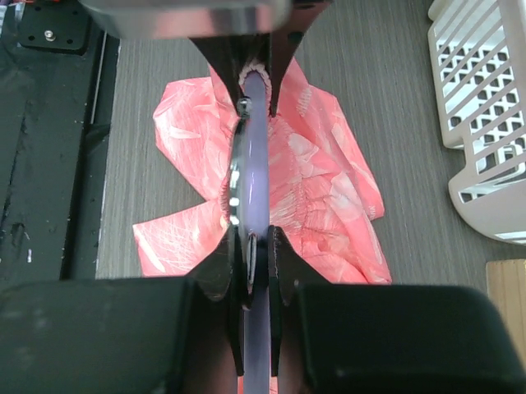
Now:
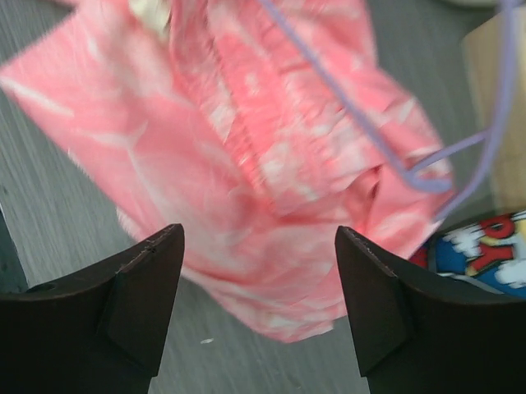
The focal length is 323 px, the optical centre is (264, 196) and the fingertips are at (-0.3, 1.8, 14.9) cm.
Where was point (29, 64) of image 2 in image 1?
[156, 228]
